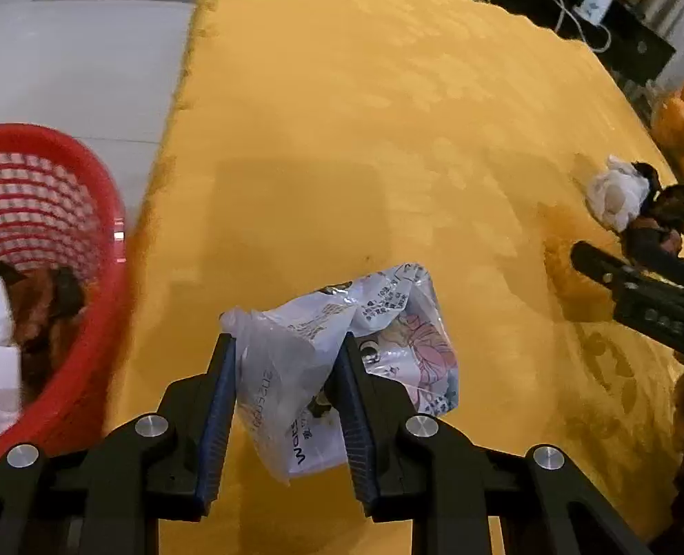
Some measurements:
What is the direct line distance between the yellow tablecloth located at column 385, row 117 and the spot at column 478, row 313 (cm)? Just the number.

15.7

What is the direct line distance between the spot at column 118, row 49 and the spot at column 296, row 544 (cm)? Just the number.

109.7

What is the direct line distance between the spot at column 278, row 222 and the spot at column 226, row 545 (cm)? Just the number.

15.6

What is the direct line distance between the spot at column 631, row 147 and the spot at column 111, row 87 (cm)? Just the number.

97.7

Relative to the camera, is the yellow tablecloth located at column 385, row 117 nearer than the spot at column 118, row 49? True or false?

True.

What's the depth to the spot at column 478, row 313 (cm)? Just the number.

22.8

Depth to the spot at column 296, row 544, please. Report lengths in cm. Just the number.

14.4

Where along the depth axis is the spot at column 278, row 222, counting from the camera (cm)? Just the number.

21.8

